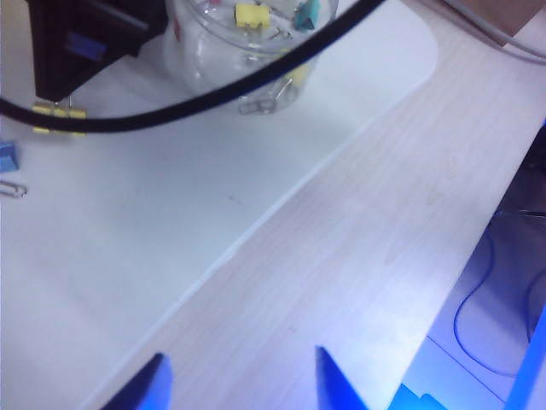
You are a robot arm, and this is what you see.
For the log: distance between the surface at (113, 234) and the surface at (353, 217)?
19.1 cm.
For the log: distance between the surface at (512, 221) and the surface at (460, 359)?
50.9 cm.
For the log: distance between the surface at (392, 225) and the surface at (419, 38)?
16.8 cm.
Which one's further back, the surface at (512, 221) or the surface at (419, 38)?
The surface at (512, 221).
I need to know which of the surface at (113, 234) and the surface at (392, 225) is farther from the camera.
The surface at (392, 225).
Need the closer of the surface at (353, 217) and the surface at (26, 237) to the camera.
The surface at (26, 237).
